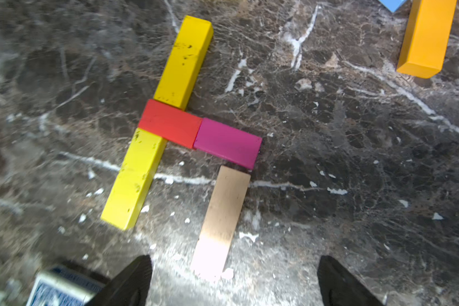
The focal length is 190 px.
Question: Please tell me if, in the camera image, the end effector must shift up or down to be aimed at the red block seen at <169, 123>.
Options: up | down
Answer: up

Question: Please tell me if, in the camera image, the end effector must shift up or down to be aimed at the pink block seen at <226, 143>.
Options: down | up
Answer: up

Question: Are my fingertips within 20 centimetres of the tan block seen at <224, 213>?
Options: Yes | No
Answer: Yes

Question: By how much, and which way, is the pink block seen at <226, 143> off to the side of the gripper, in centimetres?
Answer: 0.7 centimetres to the left

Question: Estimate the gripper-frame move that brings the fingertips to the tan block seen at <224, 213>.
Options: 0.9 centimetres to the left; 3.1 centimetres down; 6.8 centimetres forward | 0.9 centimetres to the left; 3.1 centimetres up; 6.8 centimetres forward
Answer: 0.9 centimetres to the left; 3.1 centimetres down; 6.8 centimetres forward

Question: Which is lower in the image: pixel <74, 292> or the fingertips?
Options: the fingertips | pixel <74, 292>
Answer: pixel <74, 292>

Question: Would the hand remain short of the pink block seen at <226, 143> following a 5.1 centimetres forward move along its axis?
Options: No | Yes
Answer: Yes

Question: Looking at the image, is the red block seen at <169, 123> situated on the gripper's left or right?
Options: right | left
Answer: left

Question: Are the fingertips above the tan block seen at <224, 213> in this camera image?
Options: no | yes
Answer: no

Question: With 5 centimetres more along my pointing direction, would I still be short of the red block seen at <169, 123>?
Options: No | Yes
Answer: Yes

